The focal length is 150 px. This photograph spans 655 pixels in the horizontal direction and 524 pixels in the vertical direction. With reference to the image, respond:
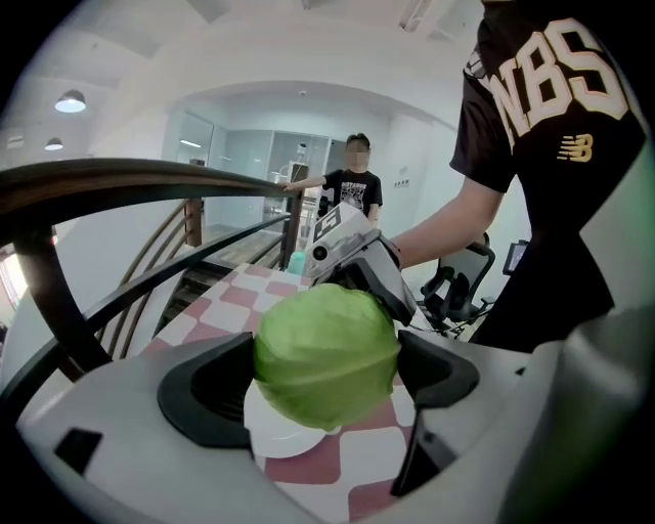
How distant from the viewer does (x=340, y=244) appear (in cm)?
16.4

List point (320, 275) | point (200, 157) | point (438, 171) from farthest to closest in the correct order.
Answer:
point (200, 157) → point (438, 171) → point (320, 275)

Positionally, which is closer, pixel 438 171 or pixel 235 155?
pixel 438 171

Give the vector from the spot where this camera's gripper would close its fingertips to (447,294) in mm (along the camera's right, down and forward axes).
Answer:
(1038, 243, 1012)

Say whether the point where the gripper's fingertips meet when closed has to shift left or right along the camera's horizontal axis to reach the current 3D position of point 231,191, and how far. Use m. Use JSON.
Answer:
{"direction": "left", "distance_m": 0.346}

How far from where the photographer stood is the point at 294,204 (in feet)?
4.660

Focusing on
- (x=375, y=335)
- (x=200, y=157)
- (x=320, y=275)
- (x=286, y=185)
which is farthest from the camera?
(x=200, y=157)

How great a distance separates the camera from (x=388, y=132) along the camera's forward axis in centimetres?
278.8

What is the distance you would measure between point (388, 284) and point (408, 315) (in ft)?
0.090

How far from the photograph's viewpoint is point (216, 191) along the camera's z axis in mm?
396

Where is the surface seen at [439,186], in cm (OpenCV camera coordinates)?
(112.3, -73.3, 125.4)

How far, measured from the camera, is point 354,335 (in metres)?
0.082

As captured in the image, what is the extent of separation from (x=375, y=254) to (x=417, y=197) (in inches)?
78.59

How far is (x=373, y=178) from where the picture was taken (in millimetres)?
1265

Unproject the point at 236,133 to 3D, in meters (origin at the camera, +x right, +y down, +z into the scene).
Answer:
(-2.298, -3.243, 2.951)

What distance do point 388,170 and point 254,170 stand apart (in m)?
3.139

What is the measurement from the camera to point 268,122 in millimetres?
2710

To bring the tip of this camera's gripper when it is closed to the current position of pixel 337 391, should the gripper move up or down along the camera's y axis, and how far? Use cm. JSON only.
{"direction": "down", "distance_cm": 2.4}

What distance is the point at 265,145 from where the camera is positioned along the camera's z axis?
122.47 inches

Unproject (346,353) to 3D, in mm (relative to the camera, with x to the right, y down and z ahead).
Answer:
(11, 51, 77)

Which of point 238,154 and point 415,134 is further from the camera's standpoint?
point 238,154

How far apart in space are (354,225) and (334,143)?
396.5cm

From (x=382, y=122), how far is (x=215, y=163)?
4.157 m

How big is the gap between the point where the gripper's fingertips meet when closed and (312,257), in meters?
0.088

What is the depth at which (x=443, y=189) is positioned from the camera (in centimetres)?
119.7

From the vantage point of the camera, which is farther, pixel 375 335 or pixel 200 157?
pixel 200 157

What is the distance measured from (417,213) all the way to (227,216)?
14.129 feet
